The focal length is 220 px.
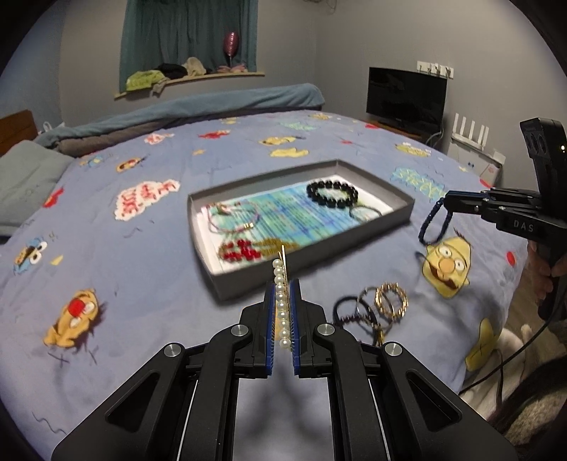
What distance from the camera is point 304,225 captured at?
29.7 centimetres

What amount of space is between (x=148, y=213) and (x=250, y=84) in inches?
91.38

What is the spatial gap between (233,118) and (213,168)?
0.71m

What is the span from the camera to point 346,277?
0.22m

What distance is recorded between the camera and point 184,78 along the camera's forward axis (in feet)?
5.38

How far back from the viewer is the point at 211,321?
0.18 m

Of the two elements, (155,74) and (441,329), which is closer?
(441,329)

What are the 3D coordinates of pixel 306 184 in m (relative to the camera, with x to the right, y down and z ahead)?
(0.042, -0.091, 0.395)

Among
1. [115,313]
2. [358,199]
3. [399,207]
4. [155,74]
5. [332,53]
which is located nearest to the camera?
[115,313]

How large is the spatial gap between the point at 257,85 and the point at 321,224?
242.0 centimetres

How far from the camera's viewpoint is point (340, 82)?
189.2 cm

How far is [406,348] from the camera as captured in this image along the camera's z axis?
16.8cm

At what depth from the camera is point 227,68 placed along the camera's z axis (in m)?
2.00

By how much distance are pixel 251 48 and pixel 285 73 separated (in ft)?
1.69

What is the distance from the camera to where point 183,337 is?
0.17 meters

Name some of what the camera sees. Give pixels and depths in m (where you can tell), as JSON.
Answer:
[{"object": "blue cartoon bedspread", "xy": [141, 283], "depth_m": 0.216}, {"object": "pearl hair clip", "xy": [281, 297]}, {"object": "black bead bracelet", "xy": [332, 193]}, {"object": "TV", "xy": [405, 95], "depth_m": 1.195}, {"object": "grey tray", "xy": [402, 212], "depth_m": 0.274}]

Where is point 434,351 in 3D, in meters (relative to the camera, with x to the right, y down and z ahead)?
(0.155, 0.119, 0.159)

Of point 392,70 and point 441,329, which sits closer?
point 441,329
